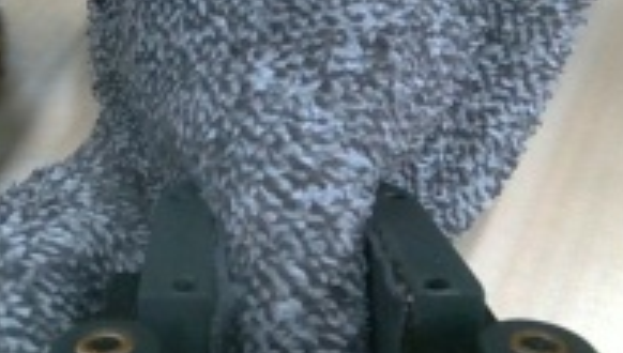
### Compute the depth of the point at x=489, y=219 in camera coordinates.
The camera is 15.5 centimeters from the point at x=489, y=219.

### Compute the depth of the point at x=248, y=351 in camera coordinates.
The camera is 8.3 centimeters from the point at x=248, y=351.

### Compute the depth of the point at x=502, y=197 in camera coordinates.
The camera is 15.8 centimeters from the point at x=502, y=197.

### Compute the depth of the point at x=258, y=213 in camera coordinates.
The camera is 8.7 centimeters from the point at x=258, y=213.

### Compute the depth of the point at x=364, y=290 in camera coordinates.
The camera is 8.7 centimeters from the point at x=364, y=290.

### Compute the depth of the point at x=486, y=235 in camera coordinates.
The camera is 15.3 centimeters from the point at x=486, y=235.

